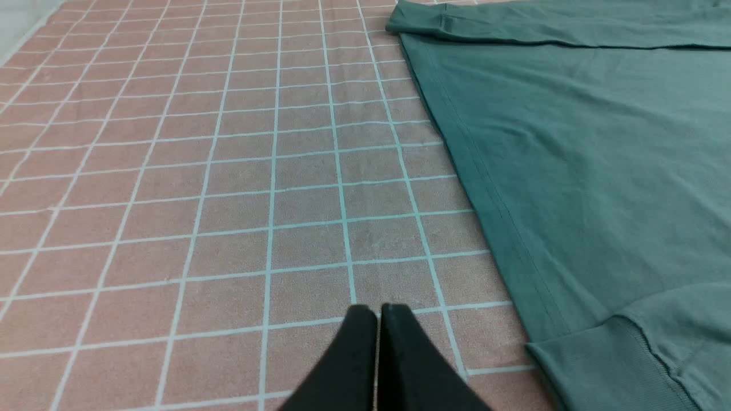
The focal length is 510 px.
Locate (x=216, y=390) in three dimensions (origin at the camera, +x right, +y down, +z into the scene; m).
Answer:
(-0.072, 0.084, 0.245)

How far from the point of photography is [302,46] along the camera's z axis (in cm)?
54.5

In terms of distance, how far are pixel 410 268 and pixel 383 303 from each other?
0.099ft

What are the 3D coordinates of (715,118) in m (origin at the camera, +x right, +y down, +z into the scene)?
(0.277, -0.075, 0.412)

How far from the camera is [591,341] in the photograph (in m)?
0.258

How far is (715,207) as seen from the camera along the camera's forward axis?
1.094ft

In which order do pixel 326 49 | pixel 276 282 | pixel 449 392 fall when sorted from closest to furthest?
pixel 449 392, pixel 276 282, pixel 326 49

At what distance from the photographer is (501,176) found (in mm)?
364

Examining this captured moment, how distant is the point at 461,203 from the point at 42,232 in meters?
0.271

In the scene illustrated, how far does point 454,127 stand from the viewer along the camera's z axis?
1.356 ft

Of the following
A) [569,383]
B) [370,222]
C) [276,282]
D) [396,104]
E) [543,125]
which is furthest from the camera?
[396,104]

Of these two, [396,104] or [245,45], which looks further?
[245,45]

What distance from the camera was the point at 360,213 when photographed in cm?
33.9

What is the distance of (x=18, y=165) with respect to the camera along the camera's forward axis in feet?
1.272

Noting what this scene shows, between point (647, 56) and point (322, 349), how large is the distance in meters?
0.443

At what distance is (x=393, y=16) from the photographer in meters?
0.578

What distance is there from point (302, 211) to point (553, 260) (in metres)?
0.159

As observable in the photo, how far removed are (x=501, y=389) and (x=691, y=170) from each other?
0.761 feet

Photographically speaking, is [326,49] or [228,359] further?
[326,49]

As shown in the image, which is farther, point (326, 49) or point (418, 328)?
point (326, 49)

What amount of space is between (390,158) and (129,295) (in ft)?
0.652

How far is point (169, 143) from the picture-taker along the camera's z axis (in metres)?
0.407

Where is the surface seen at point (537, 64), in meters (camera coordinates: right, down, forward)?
(0.161, -0.140, 0.490)
